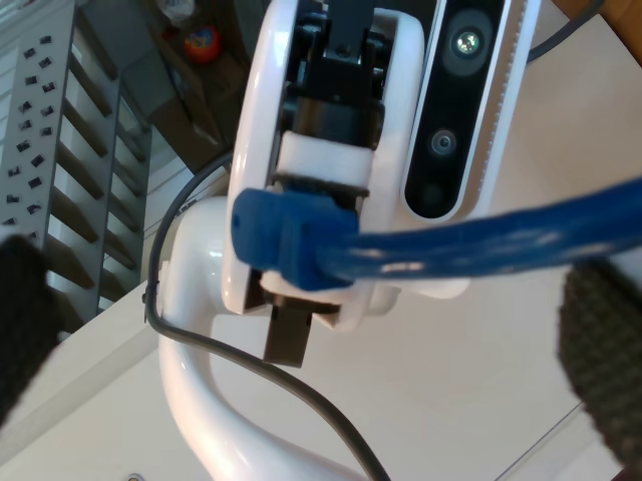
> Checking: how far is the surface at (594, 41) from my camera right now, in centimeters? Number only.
161.4
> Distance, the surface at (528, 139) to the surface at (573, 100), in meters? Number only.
0.162
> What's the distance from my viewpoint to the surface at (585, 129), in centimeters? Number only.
154.2
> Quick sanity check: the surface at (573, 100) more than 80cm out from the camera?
Yes
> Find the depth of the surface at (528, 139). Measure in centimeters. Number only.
153.9
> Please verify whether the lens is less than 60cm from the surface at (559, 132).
No
